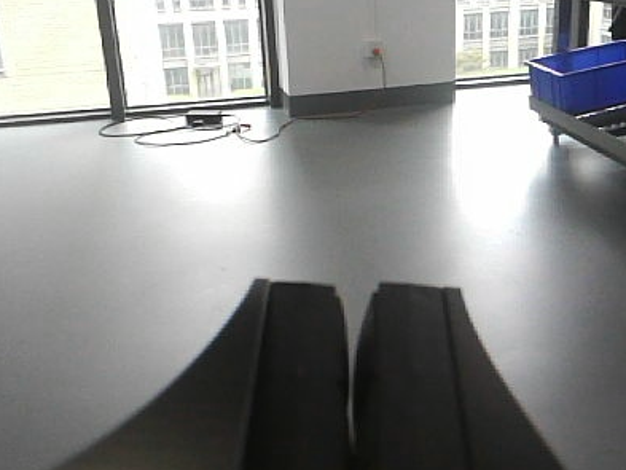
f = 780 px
camera to pixel (340, 454) distance pls
[A] 0.09 metres
[B] 0.04 metres
[C] 0.01 metres
[D] 0.02 metres
Answer: A
Depth to the grey floor at (78, 231), please.
[A] 1.29 metres
[B] 1.82 metres
[C] 3.64 metres
[D] 2.57 metres
Answer: D
quick q: pixel (424, 290) farther from cam than pixel (555, 344)?
[A] Yes
[B] No
Answer: B
